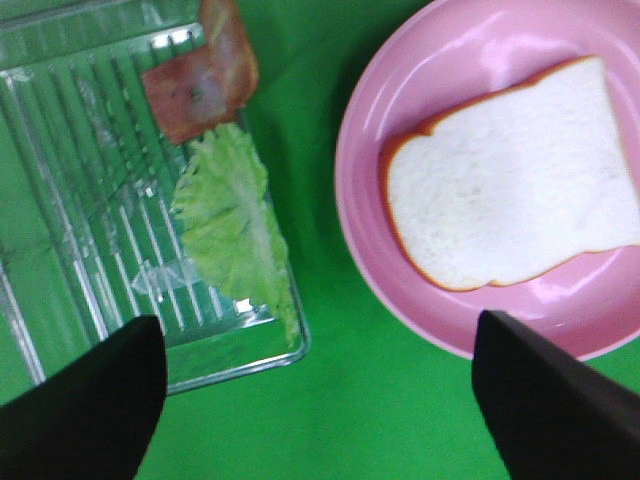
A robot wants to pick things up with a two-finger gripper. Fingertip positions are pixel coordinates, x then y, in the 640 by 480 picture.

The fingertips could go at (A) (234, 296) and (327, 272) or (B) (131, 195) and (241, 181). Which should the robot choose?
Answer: A

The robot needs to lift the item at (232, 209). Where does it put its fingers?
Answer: [[181, 249], [330, 251]]

